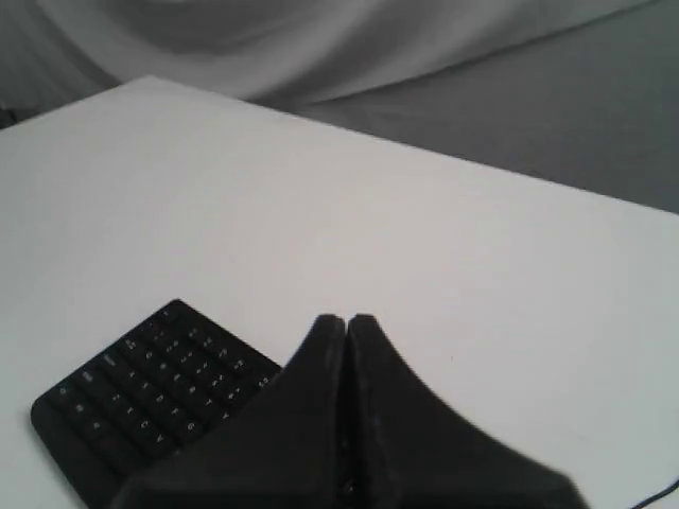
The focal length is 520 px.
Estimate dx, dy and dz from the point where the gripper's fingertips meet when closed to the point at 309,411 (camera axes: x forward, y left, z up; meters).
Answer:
(-0.046, 0.006, 0.008)

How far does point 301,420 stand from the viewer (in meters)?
0.072

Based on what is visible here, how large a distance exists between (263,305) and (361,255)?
0.116 metres

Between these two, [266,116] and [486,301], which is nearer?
[486,301]

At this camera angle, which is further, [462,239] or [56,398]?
[462,239]

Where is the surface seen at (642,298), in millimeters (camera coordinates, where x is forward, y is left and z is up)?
(448, -257, -55)

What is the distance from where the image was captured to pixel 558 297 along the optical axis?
0.459 m

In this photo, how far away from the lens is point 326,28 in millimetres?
1115

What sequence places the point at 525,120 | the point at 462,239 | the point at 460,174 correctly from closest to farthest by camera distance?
the point at 462,239, the point at 460,174, the point at 525,120

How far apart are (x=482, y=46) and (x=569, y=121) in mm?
210

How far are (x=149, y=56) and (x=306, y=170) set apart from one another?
811 millimetres

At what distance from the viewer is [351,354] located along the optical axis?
0.096m

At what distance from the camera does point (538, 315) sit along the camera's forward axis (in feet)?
1.454

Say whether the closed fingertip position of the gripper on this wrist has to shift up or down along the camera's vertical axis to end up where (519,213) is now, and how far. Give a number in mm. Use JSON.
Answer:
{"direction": "up", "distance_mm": 55}

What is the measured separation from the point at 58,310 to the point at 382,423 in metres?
0.521

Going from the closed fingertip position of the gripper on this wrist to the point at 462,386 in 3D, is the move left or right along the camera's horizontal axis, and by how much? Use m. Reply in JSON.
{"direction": "right", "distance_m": 0.090}

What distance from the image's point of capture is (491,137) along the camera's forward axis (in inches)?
41.65

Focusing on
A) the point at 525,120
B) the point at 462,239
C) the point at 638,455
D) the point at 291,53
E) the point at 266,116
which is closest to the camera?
the point at 638,455

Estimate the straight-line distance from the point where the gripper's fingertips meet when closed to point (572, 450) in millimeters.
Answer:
287

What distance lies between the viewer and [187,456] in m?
0.061

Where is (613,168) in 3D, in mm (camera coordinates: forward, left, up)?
(942, -491, 117)

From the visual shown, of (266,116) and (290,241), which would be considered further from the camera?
(266,116)

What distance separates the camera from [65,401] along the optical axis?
401 mm

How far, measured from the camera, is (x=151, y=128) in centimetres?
89.1

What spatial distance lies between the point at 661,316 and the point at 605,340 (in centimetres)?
5.8

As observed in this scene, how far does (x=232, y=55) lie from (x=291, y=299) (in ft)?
2.935

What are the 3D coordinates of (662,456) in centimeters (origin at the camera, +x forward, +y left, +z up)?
(33.1, -20.3, -14.0)
